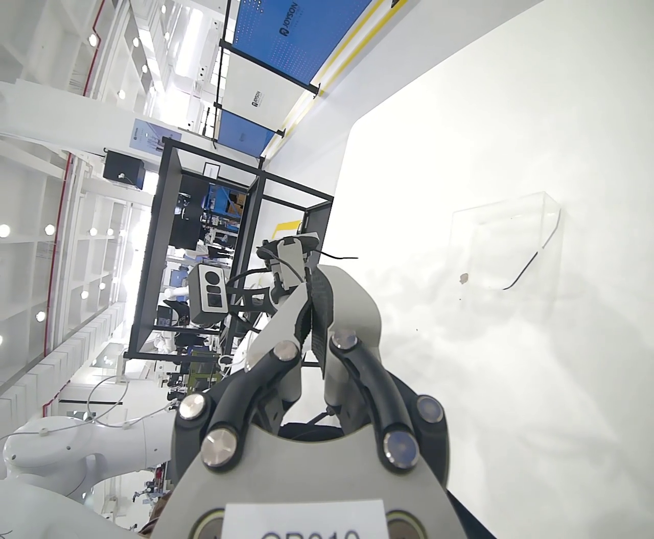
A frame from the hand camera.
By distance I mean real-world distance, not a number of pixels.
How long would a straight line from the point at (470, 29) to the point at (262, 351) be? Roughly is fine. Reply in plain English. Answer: The distance is about 6 ft.
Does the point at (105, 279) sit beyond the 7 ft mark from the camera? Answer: yes
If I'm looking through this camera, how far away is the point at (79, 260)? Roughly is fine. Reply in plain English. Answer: Looks like 13 ft.
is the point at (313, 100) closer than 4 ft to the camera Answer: no
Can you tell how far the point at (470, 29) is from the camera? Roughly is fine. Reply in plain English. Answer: It's about 4 ft away.
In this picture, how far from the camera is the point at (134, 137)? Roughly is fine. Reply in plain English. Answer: That's 9 ft.
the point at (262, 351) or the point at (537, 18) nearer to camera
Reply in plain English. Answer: The point at (262, 351) is the nearer one.
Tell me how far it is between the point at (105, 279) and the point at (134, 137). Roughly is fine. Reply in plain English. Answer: About 9 ft apart.
